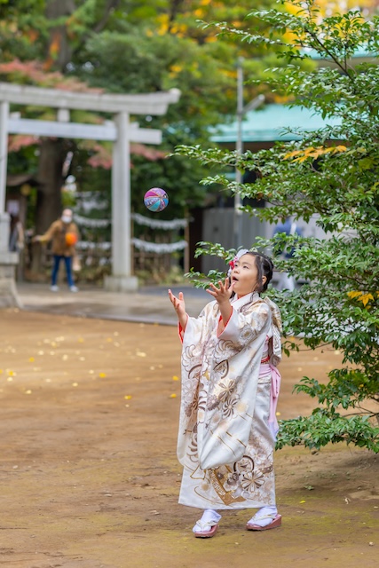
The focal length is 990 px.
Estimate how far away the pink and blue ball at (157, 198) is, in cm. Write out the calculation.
Edges: (143, 200), (168, 200)
True size ≈ 14.0 cm
Size in pixels = 168 - 143 = 25 px
Distance from the camera = focal length * true size / size in pixels = 990 * 14.0 / 25 = 554.4 cm
